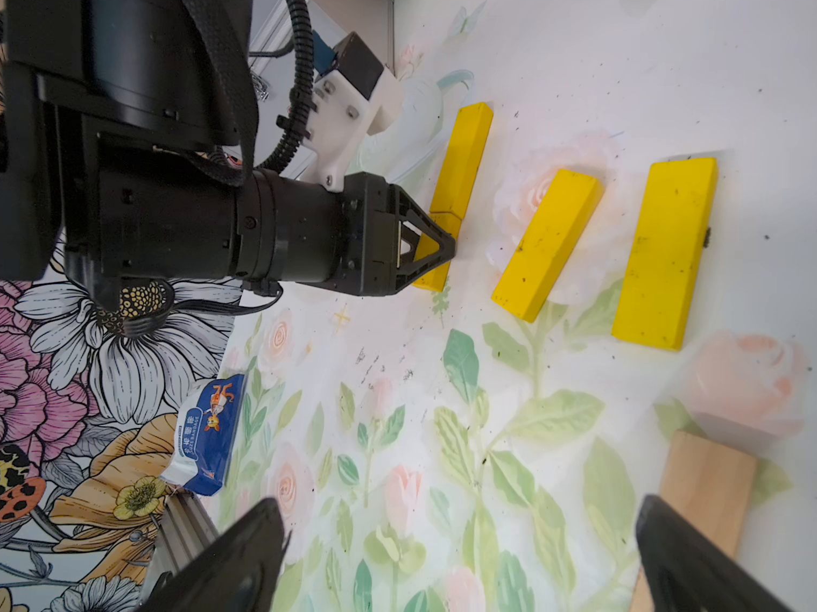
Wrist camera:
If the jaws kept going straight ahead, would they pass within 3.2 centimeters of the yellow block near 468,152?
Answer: No.
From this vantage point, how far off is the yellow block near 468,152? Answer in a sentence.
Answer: I'd say 30.0 centimeters.
